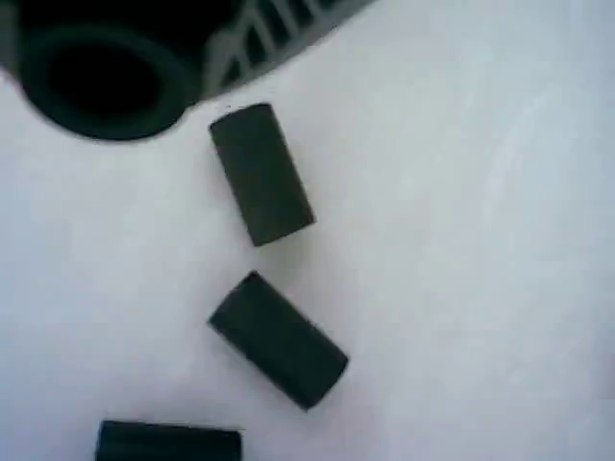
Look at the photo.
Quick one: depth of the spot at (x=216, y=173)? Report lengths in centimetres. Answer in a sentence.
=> I'd estimate 27.6 cm.
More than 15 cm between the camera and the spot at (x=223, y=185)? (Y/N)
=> Y
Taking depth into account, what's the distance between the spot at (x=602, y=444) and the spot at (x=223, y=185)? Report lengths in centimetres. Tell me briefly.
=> About 29.4 cm.
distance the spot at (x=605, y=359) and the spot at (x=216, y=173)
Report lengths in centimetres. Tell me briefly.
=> About 27.1 cm apart.
